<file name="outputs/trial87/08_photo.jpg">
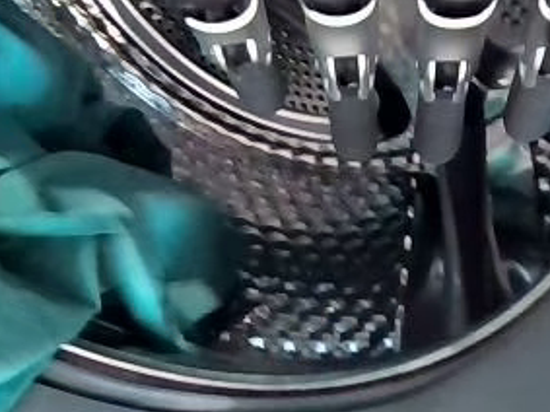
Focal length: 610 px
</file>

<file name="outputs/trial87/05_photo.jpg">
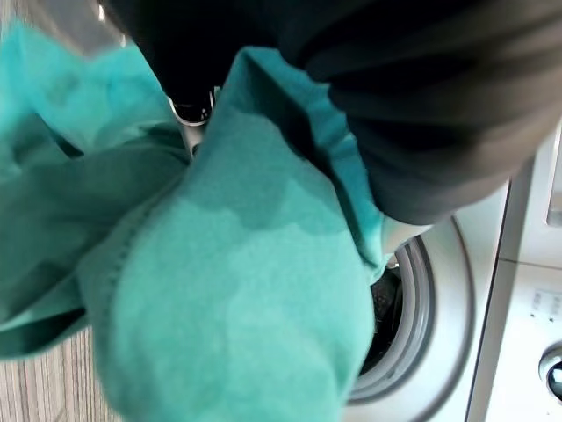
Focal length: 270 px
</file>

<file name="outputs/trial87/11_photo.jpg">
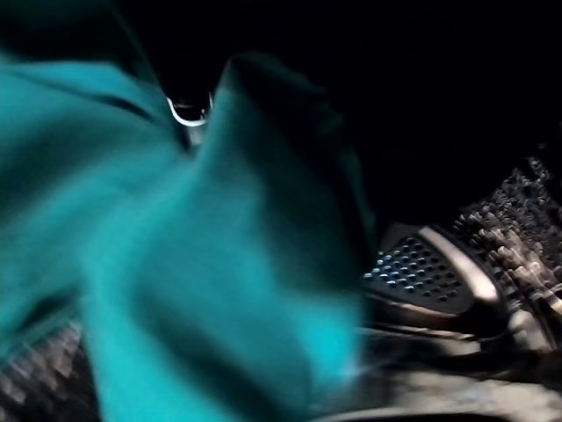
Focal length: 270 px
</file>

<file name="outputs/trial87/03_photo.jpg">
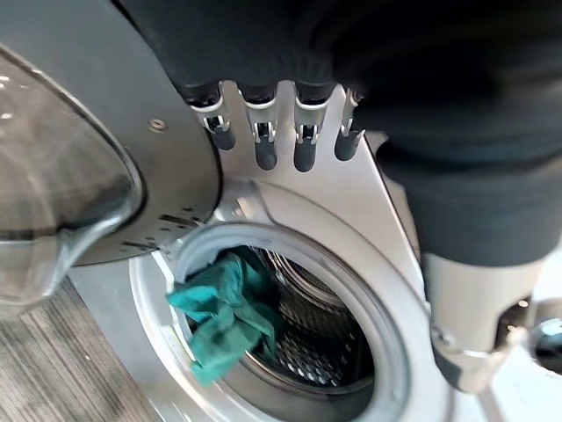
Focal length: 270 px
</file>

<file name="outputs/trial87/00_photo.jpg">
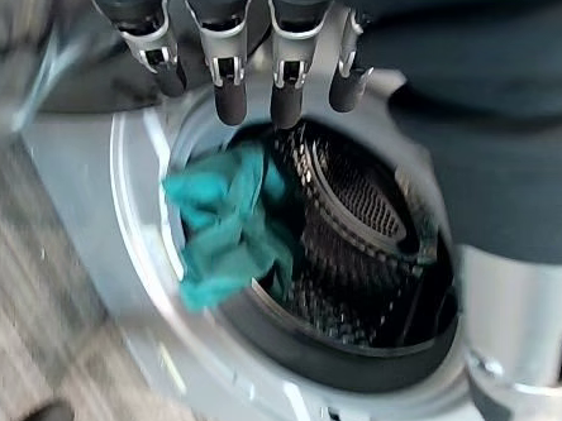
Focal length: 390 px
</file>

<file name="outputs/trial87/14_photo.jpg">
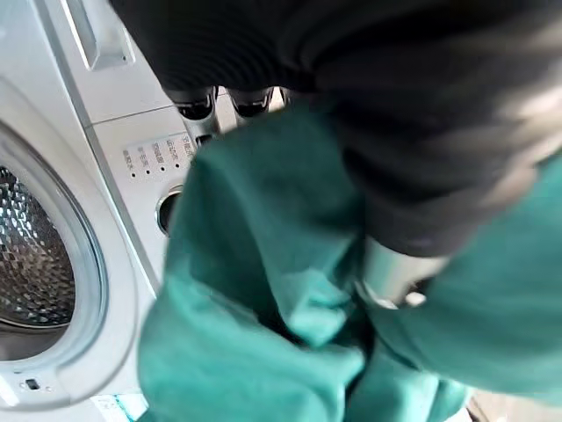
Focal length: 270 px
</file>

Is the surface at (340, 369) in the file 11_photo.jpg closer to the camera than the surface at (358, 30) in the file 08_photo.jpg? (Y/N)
Y
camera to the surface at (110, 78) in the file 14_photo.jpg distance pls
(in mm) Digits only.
227
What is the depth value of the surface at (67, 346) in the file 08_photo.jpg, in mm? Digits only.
211
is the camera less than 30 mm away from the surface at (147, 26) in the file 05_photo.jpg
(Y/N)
N
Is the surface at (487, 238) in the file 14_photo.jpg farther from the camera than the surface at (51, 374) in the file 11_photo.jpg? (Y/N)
N
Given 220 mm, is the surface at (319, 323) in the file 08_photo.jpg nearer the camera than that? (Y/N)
N
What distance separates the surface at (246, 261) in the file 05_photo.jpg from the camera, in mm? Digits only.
96
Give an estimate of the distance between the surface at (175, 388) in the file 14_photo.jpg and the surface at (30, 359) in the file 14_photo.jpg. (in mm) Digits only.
388
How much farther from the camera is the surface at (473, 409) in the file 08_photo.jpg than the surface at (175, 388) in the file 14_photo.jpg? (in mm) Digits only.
85
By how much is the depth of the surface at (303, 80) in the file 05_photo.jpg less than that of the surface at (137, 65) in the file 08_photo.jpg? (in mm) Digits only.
607
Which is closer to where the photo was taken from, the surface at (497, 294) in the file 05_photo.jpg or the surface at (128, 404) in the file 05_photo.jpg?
surface at (128, 404) in the file 05_photo.jpg
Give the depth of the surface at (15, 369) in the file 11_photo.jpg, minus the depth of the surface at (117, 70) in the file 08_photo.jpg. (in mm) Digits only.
-540
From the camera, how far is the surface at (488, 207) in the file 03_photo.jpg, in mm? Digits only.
60
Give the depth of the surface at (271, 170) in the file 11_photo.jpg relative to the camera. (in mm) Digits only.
78
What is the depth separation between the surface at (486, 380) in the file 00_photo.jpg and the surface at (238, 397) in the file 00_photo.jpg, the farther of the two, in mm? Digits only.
419
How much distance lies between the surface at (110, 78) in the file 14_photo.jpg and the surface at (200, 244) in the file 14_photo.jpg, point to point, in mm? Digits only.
216
